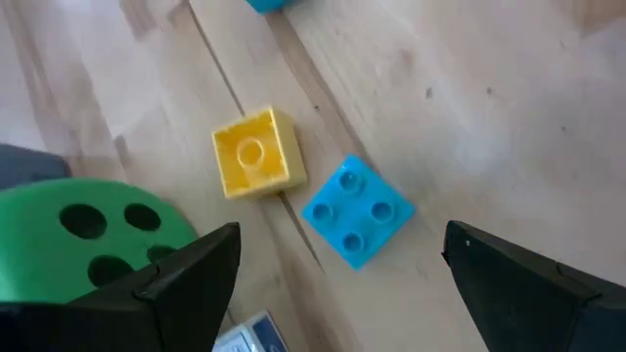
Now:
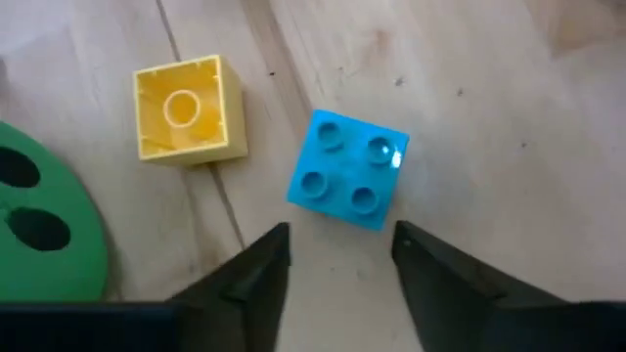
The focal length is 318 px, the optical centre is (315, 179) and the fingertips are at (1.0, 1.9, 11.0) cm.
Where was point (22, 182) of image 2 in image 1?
[149, 226]
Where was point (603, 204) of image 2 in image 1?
out of view
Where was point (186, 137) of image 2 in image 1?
[257, 175]
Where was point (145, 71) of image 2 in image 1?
[219, 130]
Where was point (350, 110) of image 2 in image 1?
[388, 127]
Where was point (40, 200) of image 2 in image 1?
[164, 238]
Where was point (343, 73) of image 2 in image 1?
[377, 96]
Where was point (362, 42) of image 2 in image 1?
[389, 65]
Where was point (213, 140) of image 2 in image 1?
[278, 174]
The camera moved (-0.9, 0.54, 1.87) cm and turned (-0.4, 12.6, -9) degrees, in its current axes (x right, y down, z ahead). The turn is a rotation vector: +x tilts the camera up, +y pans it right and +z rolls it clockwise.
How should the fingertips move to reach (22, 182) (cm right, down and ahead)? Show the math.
Same point in image 1: (149, 226)
Lens distortion: small, but the point shifts too little to triangulate reliably
Estimated depth: about 10.1 cm
Right of the camera: about -9.5 cm
Down from the camera: about 0.1 cm
From the fingertips = (right, down, depth) - fingertips = (-9.5, 0.1, 10.1) - (1.0, 1.9, 11.0) = (-10.5, -1.8, -0.9) cm
Between the fingers? no
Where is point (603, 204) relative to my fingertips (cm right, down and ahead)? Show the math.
Same point in image 1: out of view, so can't triangulate
Estimated depth: about 10.4 cm
Right of the camera = (x - centre x) * depth / focal length = (603 - 315) * 10.4 / 318 = 9.4 cm
Down from the camera = (y - centre y) * depth / focal length = (204 - 179) * 10.4 / 318 = 0.8 cm
From the fingertips = (right, down, depth) - fingertips = (9.4, 0.8, 10.4) - (1.0, 1.9, 11.0) = (8.4, -1.1, -0.6) cm
Between the fingers? no
